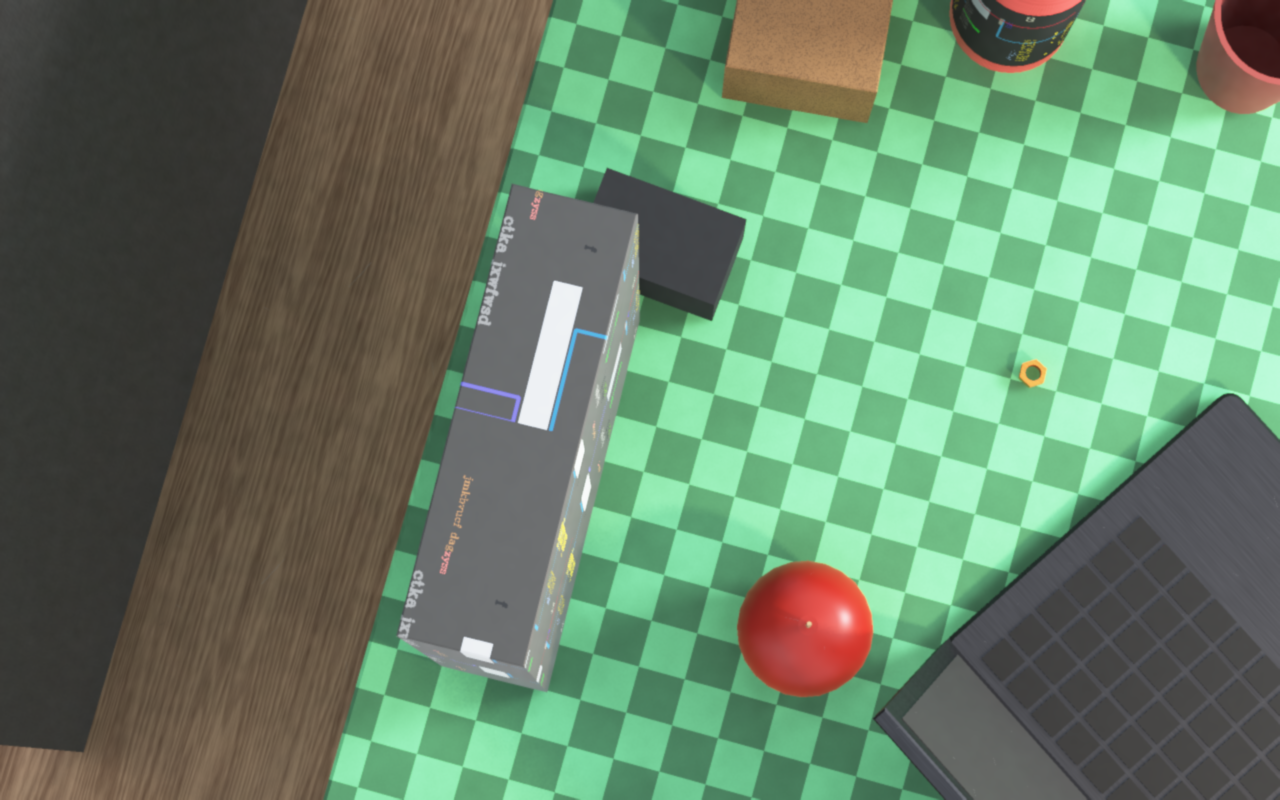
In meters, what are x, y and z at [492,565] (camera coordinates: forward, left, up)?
(1.301, 0.062, -0.070)

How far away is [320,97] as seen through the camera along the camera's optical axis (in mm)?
2580

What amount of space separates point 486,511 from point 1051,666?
0.399m

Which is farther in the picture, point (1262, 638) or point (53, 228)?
point (53, 228)

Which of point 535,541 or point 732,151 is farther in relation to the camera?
point 732,151

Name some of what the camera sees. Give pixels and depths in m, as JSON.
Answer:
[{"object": "nut", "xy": [1036, 365], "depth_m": 1.604}, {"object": "block", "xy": [677, 243], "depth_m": 1.565}]

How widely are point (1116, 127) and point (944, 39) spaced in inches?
4.03

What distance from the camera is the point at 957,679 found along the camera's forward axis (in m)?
1.535

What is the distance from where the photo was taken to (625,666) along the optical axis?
1591 mm

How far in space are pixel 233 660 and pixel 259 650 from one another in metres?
0.023

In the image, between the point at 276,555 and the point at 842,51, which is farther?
the point at 276,555

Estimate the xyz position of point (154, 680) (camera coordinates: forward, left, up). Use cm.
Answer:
(251.7, 39.7, -23.0)

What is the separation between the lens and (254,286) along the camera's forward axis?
2.559 meters

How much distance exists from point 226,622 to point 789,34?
3.644 feet

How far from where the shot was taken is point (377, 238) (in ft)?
8.412

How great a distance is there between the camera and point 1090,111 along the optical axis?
5.342 ft

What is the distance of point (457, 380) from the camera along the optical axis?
1610mm

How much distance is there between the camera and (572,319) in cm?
131.5
